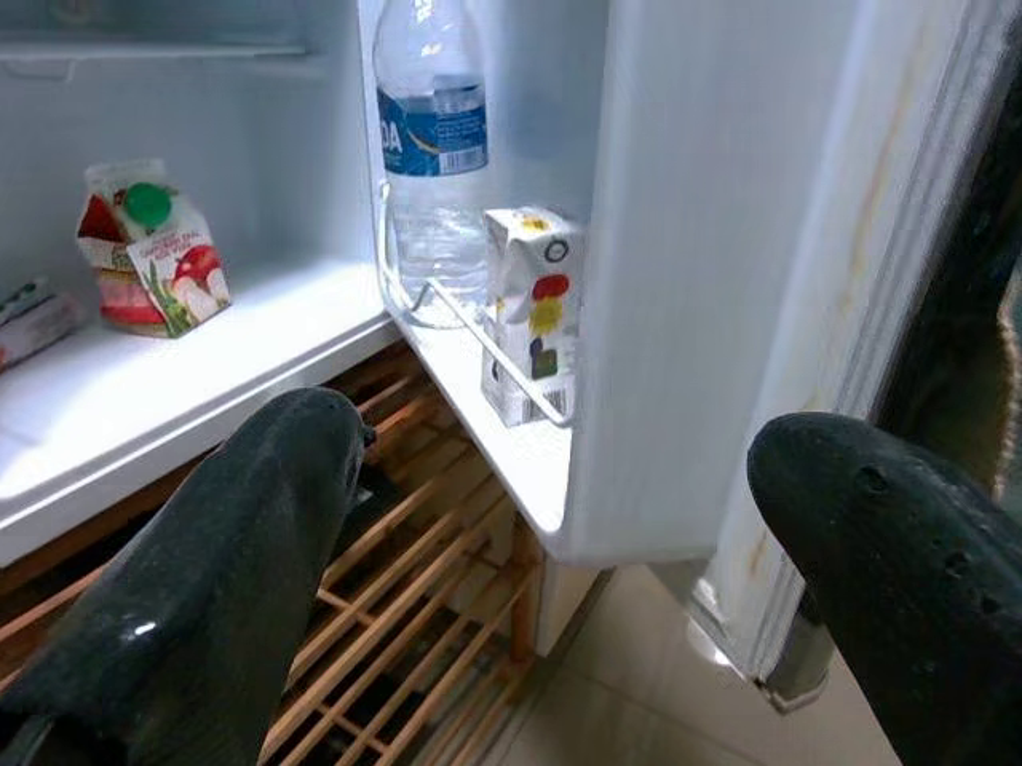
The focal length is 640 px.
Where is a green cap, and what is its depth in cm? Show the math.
Position in the image: (147, 203)
Edges: (132, 219), (163, 188)
Span in the image = √((163 - 132)² + (219 - 188)²) = 44 px
Actual span ≈ 2.9 cm
Distance from the camera = focal length × actual span / span in the image = 640 × 2.9 / 44 = 42.2 cm
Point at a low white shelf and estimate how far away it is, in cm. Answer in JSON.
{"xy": [194, 359], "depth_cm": 43.6}
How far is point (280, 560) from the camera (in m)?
0.071
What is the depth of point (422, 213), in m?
0.395
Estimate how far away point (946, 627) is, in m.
0.065
